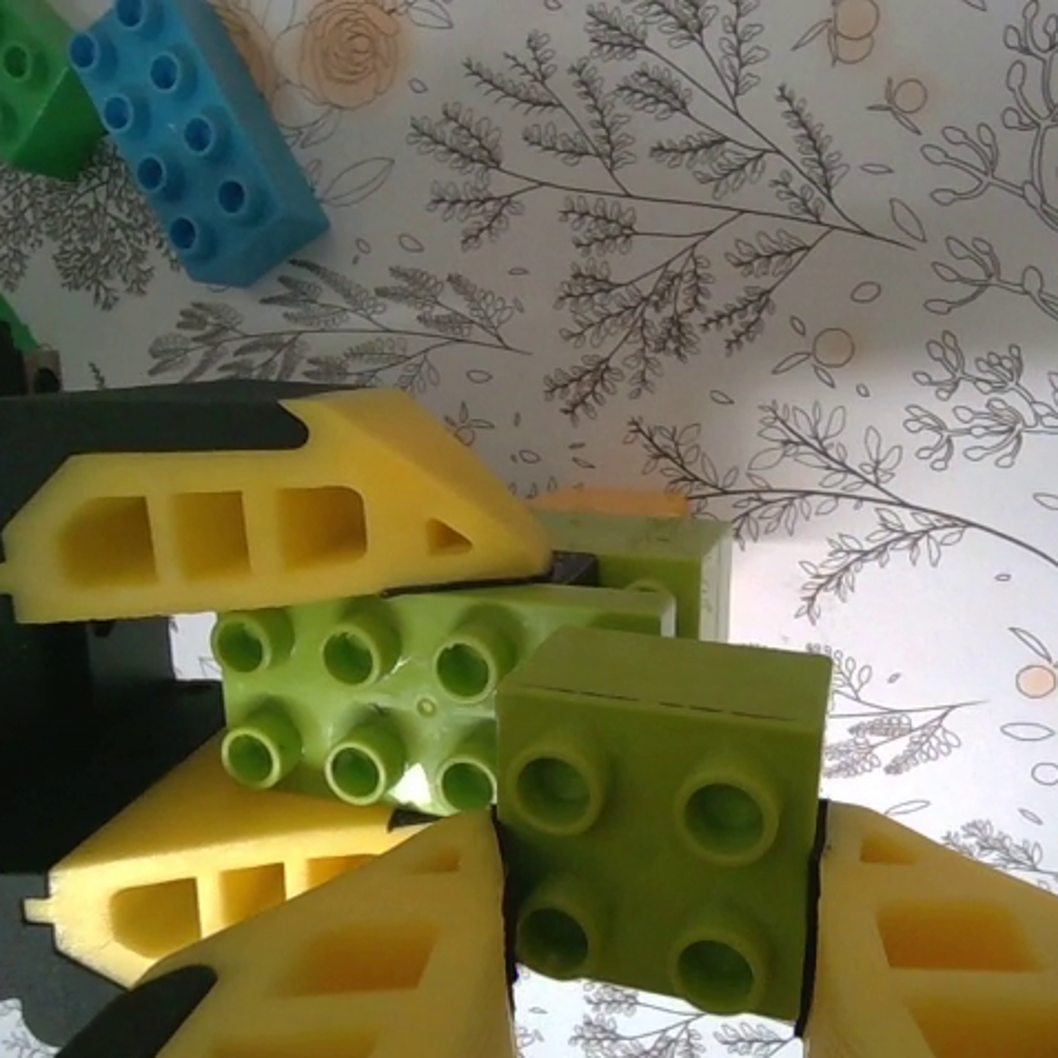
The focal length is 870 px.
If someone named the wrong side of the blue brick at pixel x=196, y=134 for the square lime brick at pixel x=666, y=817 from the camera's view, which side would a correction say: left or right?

right

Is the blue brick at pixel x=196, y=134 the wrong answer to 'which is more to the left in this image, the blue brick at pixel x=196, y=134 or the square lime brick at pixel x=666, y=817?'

no

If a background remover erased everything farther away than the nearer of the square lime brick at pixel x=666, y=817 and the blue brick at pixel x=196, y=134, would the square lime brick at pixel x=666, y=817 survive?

yes

